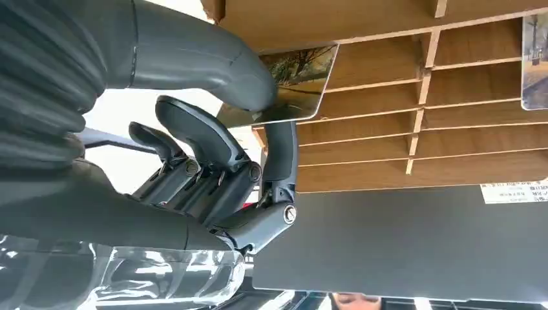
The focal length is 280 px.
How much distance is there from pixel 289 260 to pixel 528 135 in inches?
9.51

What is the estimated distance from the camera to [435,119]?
0.162 m

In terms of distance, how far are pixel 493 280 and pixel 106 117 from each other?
506mm

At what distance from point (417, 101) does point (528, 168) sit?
0.108m

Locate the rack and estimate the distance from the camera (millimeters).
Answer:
(413, 97), 152 millimeters

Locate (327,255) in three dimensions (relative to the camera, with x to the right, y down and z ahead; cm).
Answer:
(5.8, 10.8, 30.6)

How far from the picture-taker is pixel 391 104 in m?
0.154

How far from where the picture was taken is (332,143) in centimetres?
20.3

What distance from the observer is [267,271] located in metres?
0.322

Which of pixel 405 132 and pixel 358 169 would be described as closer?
pixel 405 132

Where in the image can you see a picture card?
[298,81]

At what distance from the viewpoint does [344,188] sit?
0.219 metres

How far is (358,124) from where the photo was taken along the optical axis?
0.181 metres

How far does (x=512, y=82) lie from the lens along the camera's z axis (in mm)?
139

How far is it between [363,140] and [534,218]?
0.205 meters

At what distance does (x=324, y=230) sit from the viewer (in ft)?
1.035

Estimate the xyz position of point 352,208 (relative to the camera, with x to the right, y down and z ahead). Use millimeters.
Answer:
(88, 58, 314)

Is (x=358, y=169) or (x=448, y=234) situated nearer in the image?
(x=358, y=169)

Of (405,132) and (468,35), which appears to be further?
(405,132)
